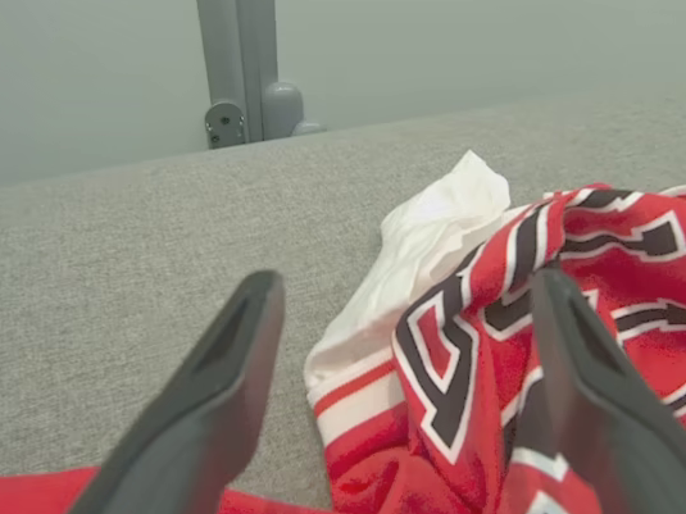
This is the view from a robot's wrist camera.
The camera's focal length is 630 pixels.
Are the camera and the spot at pixel (x=508, y=119) less than 60 centimetres apart?
Yep.
Compute the norm of the vector from the spot at pixel (x=593, y=237) to the spot at pixel (x=544, y=76). Tell me briefly.
About 64.0 centimetres apart.
Which has the larger depth value, the spot at pixel (x=350, y=395) or the spot at pixel (x=175, y=269)? Answer in a sentence.
My answer is the spot at pixel (x=175, y=269).
The spot at pixel (x=593, y=237) vs the spot at pixel (x=394, y=41): is the first one nearer the camera?
Yep.
